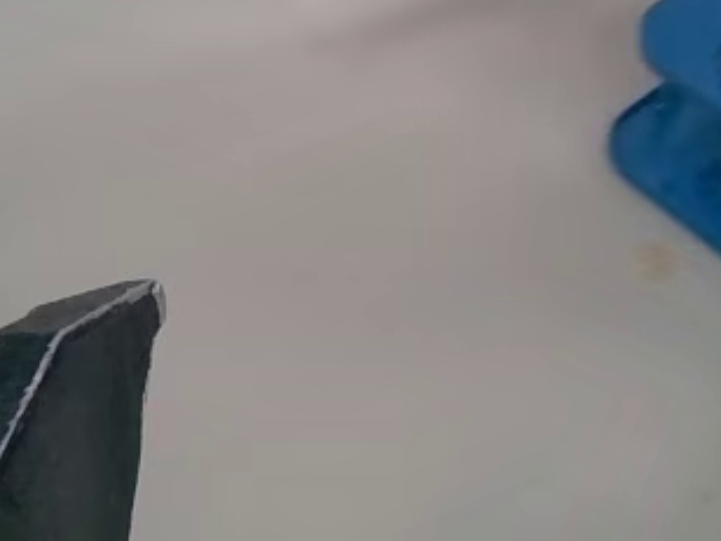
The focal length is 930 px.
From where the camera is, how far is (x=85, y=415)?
7.8 centimetres

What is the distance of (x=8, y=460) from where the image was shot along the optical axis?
0.212ft

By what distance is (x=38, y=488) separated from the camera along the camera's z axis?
0.225ft

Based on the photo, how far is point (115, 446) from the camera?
0.281 feet

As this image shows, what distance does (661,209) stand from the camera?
0.823 ft

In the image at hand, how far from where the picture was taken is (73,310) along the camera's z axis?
0.09 m

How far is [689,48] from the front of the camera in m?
0.21
